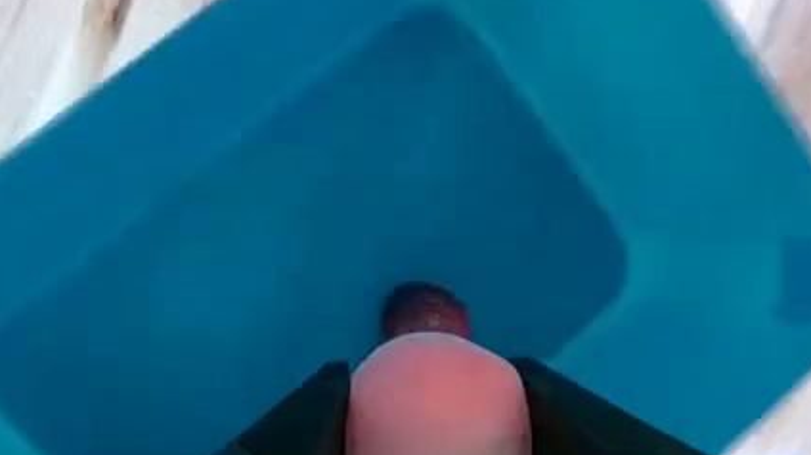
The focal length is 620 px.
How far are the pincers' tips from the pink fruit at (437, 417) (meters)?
roughly 0.021m
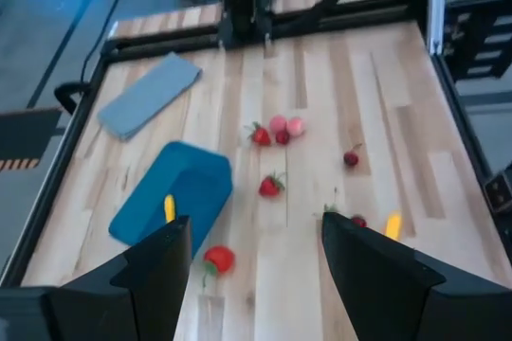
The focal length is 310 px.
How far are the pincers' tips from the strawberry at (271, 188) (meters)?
roughly 0.379m
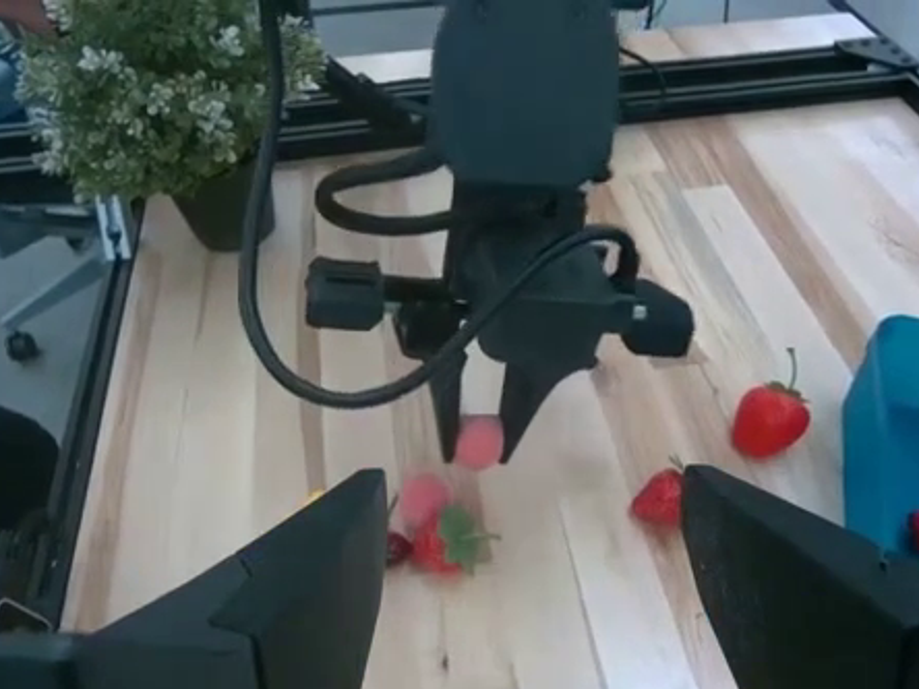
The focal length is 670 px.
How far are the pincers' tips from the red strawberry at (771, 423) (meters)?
roughly 0.329m
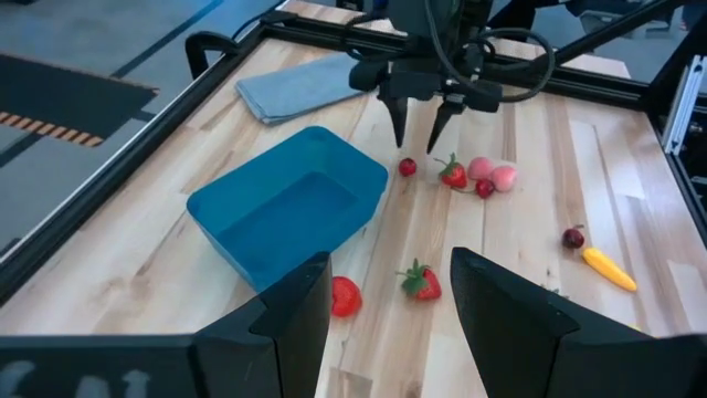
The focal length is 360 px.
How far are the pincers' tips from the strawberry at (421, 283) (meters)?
roughly 0.257m
